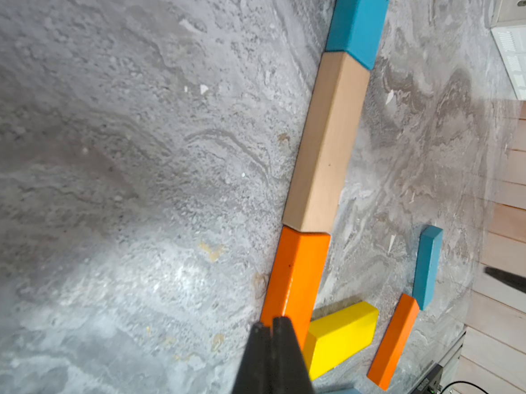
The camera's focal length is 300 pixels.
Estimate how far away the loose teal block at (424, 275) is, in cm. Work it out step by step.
True size ≈ 9.2 cm
Edges: (419, 308), (433, 225)
Apparent size = √((433 − 419)² + (308 − 225)²) = 84 px
Depth = focal length × true size ÷ apparent size = 300 × 9.2 ÷ 84 = 32.9 cm
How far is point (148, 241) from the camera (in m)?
0.114
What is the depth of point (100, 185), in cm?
9.9
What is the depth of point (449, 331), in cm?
56.3
